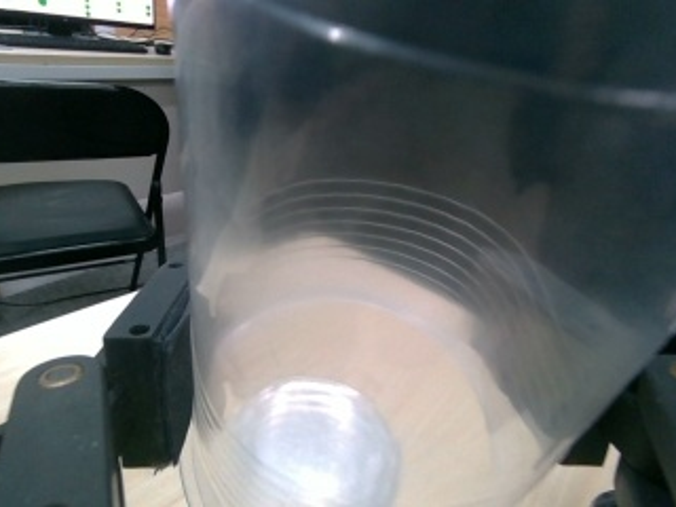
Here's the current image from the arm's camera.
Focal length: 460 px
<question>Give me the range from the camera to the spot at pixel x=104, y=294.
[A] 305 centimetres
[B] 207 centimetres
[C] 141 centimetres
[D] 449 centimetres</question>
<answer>[C] 141 centimetres</answer>
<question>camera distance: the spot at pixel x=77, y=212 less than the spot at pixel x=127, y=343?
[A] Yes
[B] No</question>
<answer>[B] No</answer>
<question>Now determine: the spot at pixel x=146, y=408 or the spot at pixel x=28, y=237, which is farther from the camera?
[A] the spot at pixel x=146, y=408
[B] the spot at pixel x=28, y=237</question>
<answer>[B] the spot at pixel x=28, y=237</answer>
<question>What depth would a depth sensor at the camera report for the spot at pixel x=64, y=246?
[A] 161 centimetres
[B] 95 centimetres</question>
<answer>[B] 95 centimetres</answer>
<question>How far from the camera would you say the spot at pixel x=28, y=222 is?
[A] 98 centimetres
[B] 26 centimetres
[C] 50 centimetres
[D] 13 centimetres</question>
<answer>[A] 98 centimetres</answer>
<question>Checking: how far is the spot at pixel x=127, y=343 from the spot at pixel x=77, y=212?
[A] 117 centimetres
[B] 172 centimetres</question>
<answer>[A] 117 centimetres</answer>
